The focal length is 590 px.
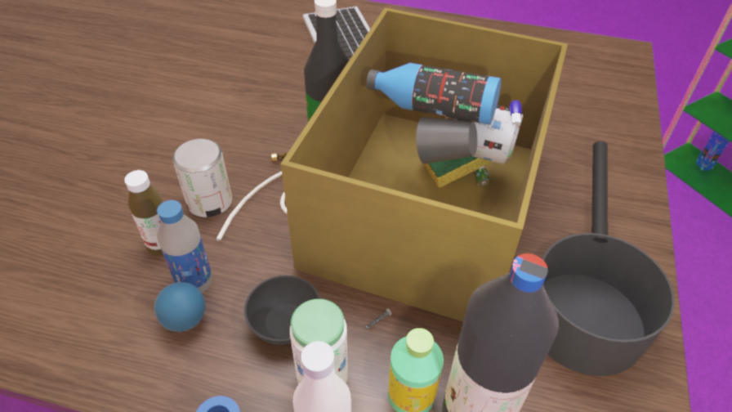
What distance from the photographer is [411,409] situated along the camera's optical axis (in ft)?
2.391

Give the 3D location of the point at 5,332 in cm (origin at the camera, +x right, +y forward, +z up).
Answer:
(-49.8, 81.9, -17.4)

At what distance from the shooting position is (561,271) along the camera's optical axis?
2.896 feet

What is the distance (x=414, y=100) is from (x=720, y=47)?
1373 millimetres

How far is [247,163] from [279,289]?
0.966 feet

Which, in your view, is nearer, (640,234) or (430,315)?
(430,315)

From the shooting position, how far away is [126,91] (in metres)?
1.184

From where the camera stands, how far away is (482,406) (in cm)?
63.8

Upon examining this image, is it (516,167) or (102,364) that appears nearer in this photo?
(102,364)

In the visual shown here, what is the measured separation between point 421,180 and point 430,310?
0.261 metres

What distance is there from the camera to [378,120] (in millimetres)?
1122

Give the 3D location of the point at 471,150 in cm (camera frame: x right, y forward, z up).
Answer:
(15.6, 87.3, 8.2)

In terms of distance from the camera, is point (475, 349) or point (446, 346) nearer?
point (475, 349)

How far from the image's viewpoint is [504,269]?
0.727 metres

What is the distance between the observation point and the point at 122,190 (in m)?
1.001

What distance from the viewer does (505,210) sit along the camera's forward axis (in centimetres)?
97.8

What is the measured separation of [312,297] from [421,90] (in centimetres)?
33.5
